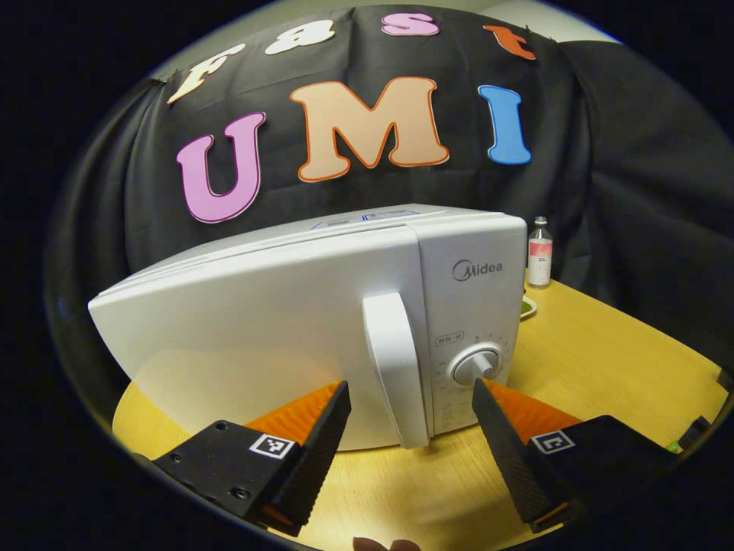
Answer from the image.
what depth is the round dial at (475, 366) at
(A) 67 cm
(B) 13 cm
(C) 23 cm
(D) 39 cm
(B) 13 cm

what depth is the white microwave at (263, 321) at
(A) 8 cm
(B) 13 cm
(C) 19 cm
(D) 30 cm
(B) 13 cm

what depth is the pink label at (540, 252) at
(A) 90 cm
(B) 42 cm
(B) 42 cm

